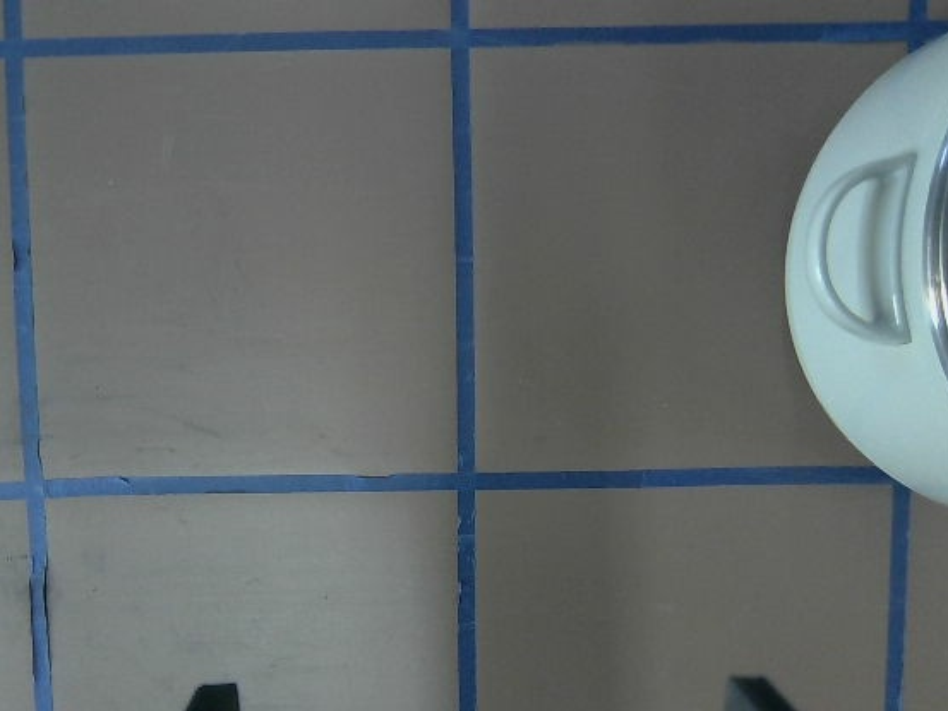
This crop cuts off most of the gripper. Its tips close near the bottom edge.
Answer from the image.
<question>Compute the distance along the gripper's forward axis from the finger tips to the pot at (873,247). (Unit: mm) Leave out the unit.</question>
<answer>168</answer>
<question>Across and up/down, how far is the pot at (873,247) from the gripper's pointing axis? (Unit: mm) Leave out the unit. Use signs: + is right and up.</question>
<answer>[+171, +107]</answer>
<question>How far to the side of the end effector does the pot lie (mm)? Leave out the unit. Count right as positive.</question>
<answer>+171</answer>
